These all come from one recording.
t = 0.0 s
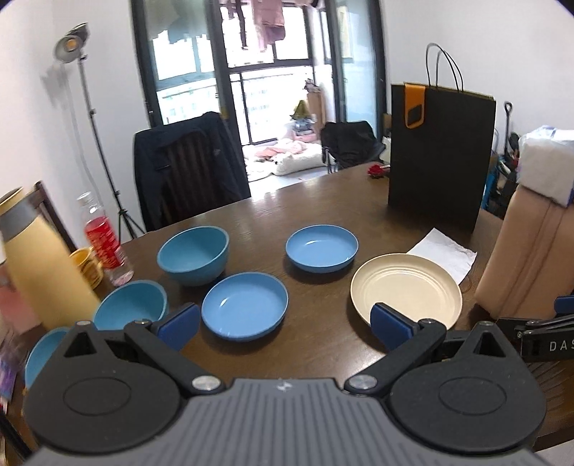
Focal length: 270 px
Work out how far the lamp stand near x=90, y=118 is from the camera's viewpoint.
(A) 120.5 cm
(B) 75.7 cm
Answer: (A) 120.5 cm
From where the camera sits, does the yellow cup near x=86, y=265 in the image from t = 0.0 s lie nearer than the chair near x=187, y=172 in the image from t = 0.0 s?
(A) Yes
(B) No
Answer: (A) Yes
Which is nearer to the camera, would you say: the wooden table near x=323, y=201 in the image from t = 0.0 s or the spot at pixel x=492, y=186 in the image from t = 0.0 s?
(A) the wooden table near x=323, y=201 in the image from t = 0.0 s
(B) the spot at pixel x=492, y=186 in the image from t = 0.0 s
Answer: (A) the wooden table near x=323, y=201 in the image from t = 0.0 s
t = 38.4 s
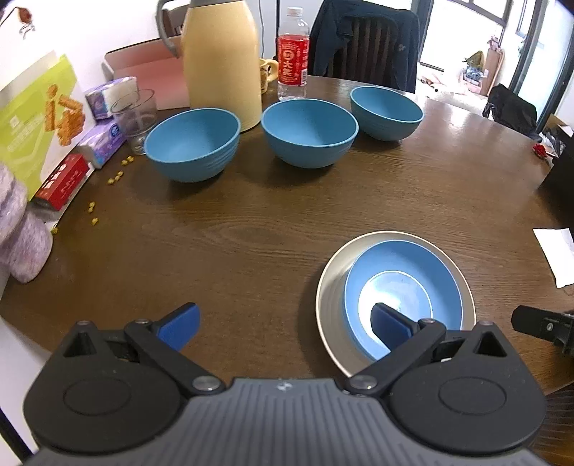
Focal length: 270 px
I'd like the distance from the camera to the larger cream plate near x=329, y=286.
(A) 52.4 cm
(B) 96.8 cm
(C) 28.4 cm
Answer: (C) 28.4 cm
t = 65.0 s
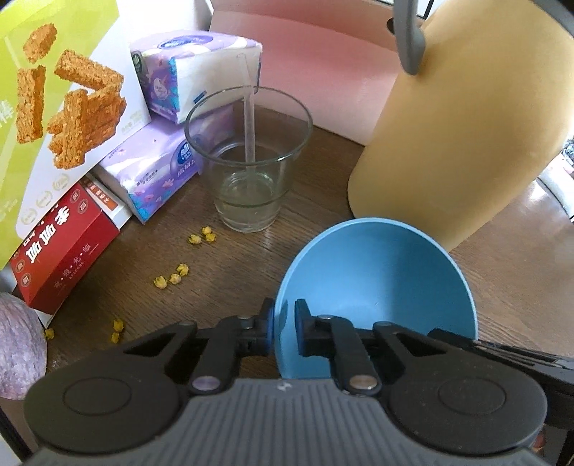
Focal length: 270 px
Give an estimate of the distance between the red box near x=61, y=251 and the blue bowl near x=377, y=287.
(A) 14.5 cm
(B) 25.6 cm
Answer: (B) 25.6 cm
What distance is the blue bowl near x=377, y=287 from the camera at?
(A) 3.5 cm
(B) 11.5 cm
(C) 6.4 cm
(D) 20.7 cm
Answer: (D) 20.7 cm
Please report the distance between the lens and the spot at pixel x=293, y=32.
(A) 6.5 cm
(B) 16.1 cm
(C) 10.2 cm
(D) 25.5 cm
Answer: (D) 25.5 cm
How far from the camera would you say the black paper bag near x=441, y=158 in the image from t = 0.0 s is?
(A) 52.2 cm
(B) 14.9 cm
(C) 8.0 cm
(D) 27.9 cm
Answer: (A) 52.2 cm
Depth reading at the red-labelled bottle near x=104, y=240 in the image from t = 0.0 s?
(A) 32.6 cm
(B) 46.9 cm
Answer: (B) 46.9 cm
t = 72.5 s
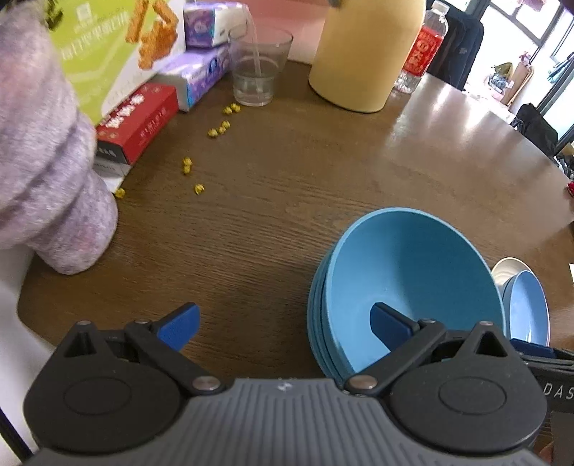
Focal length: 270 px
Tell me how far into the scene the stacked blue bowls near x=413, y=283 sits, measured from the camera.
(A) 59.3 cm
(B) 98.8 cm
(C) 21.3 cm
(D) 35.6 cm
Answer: (C) 21.3 cm
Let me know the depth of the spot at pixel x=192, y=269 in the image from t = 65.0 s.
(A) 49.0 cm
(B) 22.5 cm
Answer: (B) 22.5 cm
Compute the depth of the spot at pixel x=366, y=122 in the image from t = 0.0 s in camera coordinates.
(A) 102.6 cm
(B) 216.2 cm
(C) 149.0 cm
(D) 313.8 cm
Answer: (B) 216.2 cm
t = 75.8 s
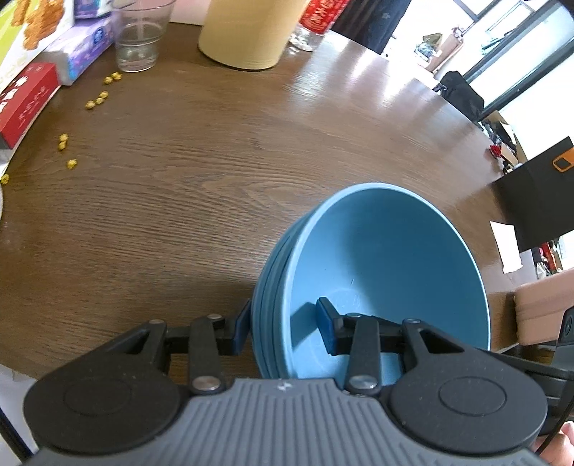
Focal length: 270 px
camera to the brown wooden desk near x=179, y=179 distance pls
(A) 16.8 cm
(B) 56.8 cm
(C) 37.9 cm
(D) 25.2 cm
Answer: (D) 25.2 cm
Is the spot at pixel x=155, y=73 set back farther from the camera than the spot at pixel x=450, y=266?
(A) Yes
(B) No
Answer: (A) Yes
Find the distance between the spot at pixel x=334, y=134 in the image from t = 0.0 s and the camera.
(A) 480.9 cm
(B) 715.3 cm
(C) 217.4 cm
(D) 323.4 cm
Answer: (C) 217.4 cm
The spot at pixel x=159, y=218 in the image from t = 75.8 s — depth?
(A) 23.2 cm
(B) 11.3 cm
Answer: (A) 23.2 cm
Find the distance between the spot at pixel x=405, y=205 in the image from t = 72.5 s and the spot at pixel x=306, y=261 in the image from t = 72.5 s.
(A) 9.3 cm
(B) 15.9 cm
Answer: (B) 15.9 cm
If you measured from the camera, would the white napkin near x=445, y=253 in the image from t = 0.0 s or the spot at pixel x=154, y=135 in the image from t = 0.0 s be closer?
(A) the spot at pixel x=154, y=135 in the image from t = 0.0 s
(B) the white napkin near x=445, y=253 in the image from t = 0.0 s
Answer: (B) the white napkin near x=445, y=253 in the image from t = 0.0 s
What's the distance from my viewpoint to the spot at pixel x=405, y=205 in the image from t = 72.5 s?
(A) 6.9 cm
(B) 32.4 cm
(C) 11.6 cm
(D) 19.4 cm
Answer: (B) 32.4 cm
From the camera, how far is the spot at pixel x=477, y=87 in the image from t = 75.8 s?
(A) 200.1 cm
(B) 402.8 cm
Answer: (A) 200.1 cm
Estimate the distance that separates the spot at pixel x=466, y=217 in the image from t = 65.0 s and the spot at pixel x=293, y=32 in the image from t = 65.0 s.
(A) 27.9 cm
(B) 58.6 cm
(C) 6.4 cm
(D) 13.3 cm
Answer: (A) 27.9 cm
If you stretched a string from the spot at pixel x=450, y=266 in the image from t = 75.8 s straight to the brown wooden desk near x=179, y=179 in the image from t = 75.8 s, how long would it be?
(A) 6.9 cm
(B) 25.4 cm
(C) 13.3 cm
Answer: (B) 25.4 cm
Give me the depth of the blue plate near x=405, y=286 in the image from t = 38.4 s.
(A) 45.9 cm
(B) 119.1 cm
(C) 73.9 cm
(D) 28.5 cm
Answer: (D) 28.5 cm
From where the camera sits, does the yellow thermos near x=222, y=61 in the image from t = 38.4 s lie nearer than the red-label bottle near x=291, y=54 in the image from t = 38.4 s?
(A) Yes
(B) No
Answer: (A) Yes
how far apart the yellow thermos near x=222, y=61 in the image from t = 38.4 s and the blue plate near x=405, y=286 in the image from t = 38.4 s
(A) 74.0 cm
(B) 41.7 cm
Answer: (B) 41.7 cm
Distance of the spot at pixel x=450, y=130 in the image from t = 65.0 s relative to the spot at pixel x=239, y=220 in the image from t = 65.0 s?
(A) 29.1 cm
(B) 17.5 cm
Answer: (B) 17.5 cm
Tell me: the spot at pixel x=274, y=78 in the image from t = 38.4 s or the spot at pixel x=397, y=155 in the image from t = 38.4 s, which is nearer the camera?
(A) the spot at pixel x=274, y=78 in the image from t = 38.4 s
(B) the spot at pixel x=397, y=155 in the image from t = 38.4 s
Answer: (B) the spot at pixel x=397, y=155 in the image from t = 38.4 s
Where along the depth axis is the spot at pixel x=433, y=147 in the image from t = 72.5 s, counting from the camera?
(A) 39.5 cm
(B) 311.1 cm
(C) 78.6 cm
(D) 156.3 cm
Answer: (A) 39.5 cm
